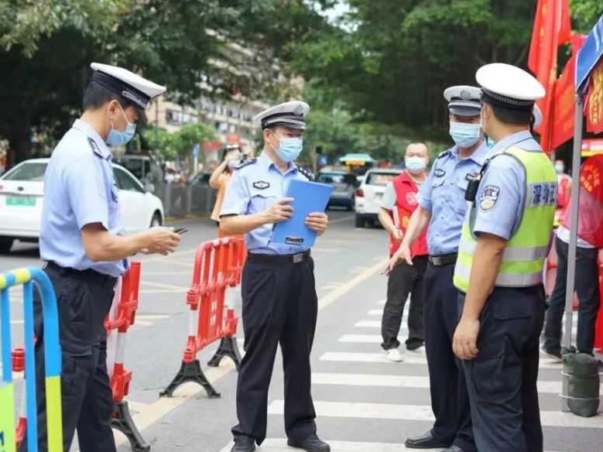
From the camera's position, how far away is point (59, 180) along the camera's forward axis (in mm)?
3728

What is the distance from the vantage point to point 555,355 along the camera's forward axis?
27.7ft

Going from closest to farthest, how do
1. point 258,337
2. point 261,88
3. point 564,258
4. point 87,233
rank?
point 87,233 → point 258,337 → point 564,258 → point 261,88

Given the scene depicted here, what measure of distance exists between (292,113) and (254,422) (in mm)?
1741

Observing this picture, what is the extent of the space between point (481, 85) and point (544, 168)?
446 mm

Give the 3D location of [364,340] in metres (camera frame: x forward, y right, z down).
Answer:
(9.29, 0.62, 1.12)

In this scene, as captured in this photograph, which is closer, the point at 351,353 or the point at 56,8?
the point at 351,353

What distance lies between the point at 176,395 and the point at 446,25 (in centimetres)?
2142

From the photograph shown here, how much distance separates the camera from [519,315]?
156 inches

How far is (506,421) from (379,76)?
2727 cm

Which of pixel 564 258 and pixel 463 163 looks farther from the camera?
pixel 564 258

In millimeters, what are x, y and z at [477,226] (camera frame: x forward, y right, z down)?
(3875, 725, 2)

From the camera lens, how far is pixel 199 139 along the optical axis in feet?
251

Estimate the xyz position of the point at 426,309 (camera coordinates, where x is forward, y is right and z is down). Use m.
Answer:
(5.71, 0.75, 0.51)

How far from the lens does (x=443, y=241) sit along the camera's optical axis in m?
5.55

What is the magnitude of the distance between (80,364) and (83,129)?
37.1 inches

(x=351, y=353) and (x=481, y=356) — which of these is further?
(x=351, y=353)

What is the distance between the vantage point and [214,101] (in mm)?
31593

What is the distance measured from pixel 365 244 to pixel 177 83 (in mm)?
9173

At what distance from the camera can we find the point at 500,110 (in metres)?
4.06

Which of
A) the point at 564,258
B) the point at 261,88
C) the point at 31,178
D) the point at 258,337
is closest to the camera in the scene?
the point at 258,337

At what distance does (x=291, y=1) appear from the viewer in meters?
28.9

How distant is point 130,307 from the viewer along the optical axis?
5521 millimetres
